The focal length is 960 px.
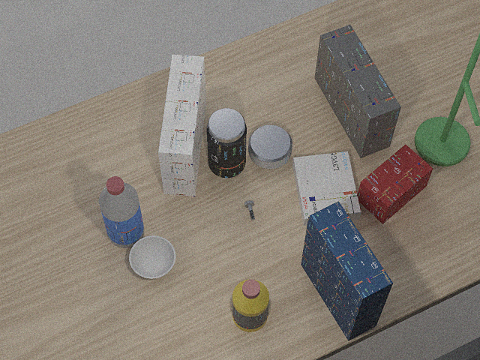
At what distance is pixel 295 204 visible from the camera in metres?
1.82

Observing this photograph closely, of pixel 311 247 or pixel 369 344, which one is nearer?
pixel 311 247

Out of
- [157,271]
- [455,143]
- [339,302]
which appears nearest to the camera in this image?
[339,302]

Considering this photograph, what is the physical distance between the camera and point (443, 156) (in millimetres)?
1859

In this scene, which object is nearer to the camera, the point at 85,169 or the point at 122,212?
the point at 122,212

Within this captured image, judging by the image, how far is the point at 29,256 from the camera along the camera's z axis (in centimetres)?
176.9

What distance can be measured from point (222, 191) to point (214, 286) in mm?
195

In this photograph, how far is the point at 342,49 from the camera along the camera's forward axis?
1815mm

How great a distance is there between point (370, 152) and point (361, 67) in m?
0.18

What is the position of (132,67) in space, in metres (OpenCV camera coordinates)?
(-0.307, -0.319, 2.725)

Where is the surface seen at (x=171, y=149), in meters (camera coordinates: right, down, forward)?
(-0.121, -0.054, 1.692)

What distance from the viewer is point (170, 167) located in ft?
5.69

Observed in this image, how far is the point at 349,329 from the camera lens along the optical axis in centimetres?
165.9

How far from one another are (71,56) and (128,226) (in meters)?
1.16

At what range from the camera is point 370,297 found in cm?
152.9

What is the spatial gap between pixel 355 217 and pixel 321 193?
0.08 meters

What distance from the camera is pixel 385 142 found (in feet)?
6.09
